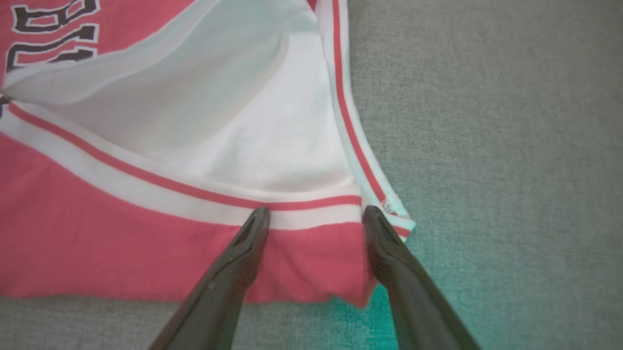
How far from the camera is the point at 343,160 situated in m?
0.105

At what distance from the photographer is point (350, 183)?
10.3 cm

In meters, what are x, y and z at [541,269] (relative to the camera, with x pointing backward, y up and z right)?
(-0.101, -0.033, 0.101)

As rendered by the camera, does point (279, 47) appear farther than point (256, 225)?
Yes

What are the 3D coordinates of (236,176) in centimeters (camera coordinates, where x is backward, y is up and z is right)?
(-10.5, 0.8, -3.3)

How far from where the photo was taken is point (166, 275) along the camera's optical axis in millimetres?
95

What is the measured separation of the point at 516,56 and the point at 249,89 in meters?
0.152

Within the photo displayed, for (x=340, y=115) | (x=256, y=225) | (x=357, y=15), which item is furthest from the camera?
(x=357, y=15)

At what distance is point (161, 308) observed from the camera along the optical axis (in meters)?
0.095

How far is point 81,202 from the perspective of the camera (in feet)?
0.334

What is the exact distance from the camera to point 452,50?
0.131 metres

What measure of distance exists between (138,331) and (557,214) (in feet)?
0.624

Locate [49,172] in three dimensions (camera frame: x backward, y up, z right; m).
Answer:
(-0.104, 0.010, -0.120)

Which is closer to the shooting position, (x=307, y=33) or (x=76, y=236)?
(x=76, y=236)

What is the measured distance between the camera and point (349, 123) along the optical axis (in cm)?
11.4

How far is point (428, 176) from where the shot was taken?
0.110m

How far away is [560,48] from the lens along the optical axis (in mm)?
138

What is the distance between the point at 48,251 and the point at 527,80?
9.83 inches

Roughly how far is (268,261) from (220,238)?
2.2 centimetres

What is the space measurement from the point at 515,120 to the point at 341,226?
11.0cm

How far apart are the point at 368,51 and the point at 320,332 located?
0.455ft

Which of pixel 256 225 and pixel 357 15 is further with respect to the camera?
pixel 357 15

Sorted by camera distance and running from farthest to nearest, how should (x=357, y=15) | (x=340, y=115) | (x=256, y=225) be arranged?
(x=357, y=15) > (x=340, y=115) > (x=256, y=225)
